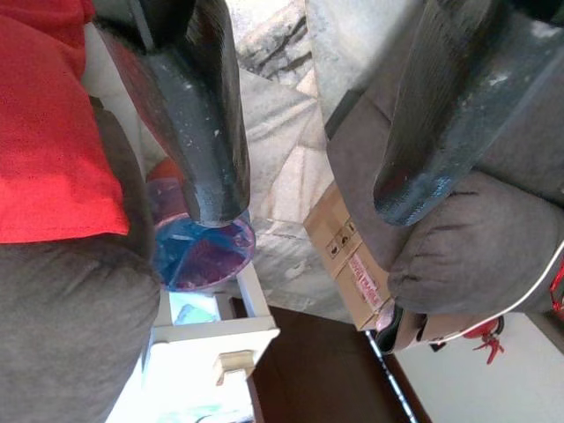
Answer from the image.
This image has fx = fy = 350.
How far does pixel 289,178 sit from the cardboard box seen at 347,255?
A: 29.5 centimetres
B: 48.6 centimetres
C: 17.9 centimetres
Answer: A
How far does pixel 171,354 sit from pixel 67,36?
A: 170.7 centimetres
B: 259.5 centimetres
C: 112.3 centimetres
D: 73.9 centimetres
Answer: D
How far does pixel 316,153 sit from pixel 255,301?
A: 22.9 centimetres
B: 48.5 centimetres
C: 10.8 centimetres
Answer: B
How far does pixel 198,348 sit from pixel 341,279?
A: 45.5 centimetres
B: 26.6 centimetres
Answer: A
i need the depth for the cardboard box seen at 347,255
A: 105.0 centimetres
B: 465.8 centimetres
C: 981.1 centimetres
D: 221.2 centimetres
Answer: A
